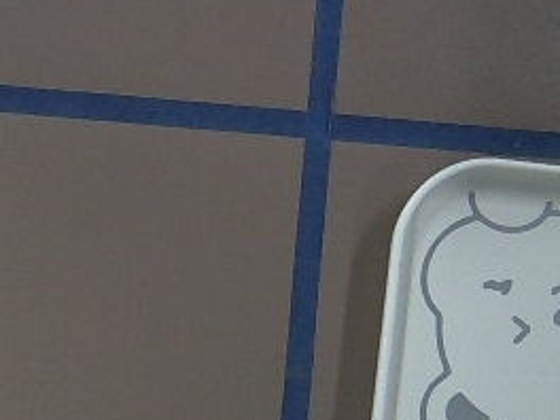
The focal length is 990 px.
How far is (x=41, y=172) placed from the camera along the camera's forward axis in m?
0.356

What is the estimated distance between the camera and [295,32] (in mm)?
375

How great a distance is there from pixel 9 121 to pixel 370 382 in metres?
0.164

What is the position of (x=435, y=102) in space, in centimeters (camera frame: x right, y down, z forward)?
(5.6, -3.9, 38.1)

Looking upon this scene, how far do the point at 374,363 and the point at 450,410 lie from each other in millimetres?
33

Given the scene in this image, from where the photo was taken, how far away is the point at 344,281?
14.61 inches

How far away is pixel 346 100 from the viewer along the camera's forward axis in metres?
0.376

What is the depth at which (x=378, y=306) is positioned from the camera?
1.222 feet

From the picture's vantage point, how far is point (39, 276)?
353 mm

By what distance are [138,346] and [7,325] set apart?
1.93 inches

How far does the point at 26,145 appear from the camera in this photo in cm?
35.6

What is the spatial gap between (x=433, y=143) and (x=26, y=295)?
160mm

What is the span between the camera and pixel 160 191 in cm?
36.2

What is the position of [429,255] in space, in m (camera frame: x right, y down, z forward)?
(0.054, 0.017, 0.375)

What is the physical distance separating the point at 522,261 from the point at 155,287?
0.446ft

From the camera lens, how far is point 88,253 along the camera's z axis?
1.170 ft

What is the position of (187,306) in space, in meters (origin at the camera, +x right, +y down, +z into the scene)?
(-0.034, 0.035, 0.361)

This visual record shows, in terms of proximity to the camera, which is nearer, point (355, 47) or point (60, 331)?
point (60, 331)

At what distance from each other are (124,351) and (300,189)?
0.289ft
